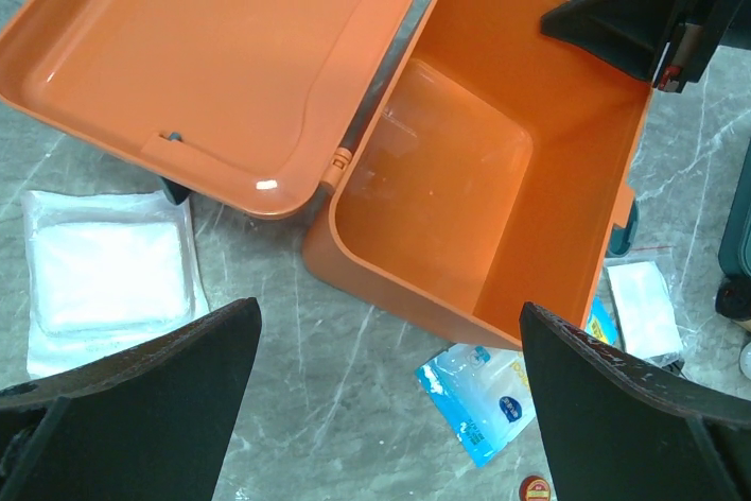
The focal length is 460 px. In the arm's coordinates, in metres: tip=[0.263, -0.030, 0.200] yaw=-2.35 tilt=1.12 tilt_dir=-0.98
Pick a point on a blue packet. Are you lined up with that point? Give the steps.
Blue packet: at (472, 379)
Where the gripper would land if lowered vertically: (299, 330)
Gap right in the image ≈ 0.136 m
Gap up in the image ≈ -0.036 m
Image right, in the arm's axes = (cos(yaw), sin(yaw)) = (cos(-2.35), sin(-2.35)) = (-0.703, -0.711)
Image up, in the arm's axes = (-sin(yaw), cos(yaw)) = (0.711, -0.703)
Move = gap right * image right + gap up * image up = 0.136 * (-0.703, -0.711) + (-0.036) * (0.711, -0.703) = (-0.121, -0.071) m
Goal = tip + move = (0.263, -0.030) + (-0.121, -0.071) = (0.142, -0.101) m
Distance to move = sqrt((-0.121)^2 + (-0.071)^2) = 0.140 m
Lined up (within 0.02 m)? 0.140 >= 0.02, so no
